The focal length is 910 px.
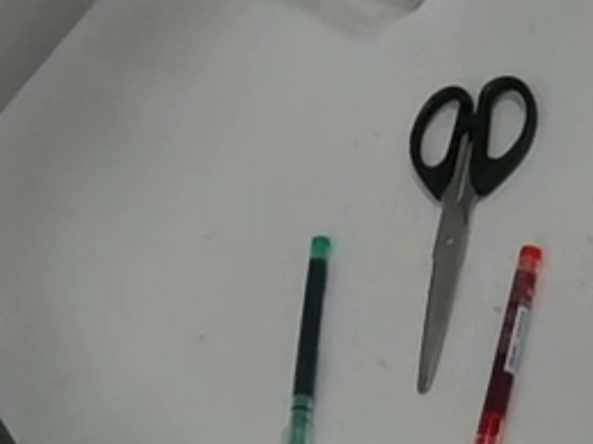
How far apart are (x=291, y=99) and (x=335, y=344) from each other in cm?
16.8

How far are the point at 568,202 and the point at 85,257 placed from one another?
302 mm

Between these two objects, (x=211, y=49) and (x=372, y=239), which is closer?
(x=372, y=239)

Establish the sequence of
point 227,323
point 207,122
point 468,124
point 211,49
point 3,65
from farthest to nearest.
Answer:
point 3,65
point 211,49
point 207,122
point 227,323
point 468,124

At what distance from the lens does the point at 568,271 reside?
368 mm

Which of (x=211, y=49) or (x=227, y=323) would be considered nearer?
(x=227, y=323)

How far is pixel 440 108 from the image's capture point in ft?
1.502

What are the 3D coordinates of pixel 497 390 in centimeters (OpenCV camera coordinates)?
(8.0, 6.7, 35.2)

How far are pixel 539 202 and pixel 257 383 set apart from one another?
156mm

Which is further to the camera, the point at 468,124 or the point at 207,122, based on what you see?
the point at 207,122

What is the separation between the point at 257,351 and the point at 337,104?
0.146 metres

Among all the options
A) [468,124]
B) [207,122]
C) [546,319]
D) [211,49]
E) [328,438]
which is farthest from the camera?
[211,49]

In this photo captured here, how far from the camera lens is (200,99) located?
58.0cm

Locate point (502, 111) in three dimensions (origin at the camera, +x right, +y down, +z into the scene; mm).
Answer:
(98, -52, 434)

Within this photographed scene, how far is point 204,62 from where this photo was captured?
1.959 ft

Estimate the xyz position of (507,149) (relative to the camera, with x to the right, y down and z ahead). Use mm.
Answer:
(97, -33, 419)

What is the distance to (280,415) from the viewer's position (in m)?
0.413

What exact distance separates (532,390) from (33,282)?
1.134 feet

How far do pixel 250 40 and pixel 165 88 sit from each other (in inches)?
2.61

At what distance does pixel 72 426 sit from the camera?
19.29 inches

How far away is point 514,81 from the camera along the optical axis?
16.93 inches

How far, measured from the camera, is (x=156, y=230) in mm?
537

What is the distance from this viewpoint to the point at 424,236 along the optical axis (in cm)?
42.1
